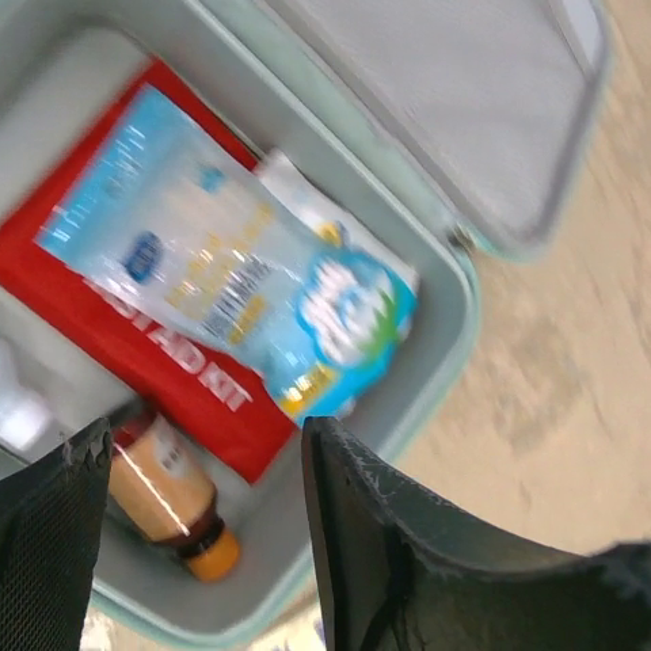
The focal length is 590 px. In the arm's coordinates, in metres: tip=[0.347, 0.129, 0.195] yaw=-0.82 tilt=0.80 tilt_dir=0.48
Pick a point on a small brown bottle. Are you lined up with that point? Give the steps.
Small brown bottle: pixel (162, 488)
Going straight down, the gripper lands at: (150, 359)
Offset right in the image ≈ 0.002 m
Offset up in the image ≈ -0.059 m
Image right, in the arm's axes = (cos(yaw), sin(yaw)) = (cos(-0.82), sin(-0.82)) = (0.682, -0.731)
Image up, in the arm's axes = (-sin(yaw), cos(yaw)) = (0.731, 0.682)
Move = offset right · image right + offset up · image up = 0.002 · (0.682, -0.731) + (-0.059) · (0.731, 0.682) = (-0.042, -0.042) m
Target = tip + move = (0.347, 0.129) + (-0.042, -0.042) = (0.305, 0.087) m
Length of the move = √((-0.042)² + (-0.042)²) = 0.059 m
Lined up (within 0.02 m)? 0.059 ≥ 0.02, so no
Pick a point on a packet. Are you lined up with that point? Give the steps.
Packet: pixel (170, 229)
Going straight down, the gripper lands at: (150, 359)
Offset right in the image ≈ 0.007 m
Offset up in the image ≈ 0.063 m
Image right, in the arm's axes = (cos(yaw), sin(yaw)) = (cos(-0.82), sin(-0.82)) = (0.682, -0.731)
Image up, in the arm's axes = (-sin(yaw), cos(yaw)) = (0.731, 0.682)
Move = offset right · image right + offset up · image up = 0.007 · (0.682, -0.731) + 0.063 · (0.731, 0.682) = (0.051, 0.038) m
Target = tip + move = (0.347, 0.129) + (0.051, 0.038) = (0.398, 0.167) m
Length of the move = √(0.051² + 0.038²) = 0.064 m
Lined up (within 0.02 m)? 0.064 ≥ 0.02, so no
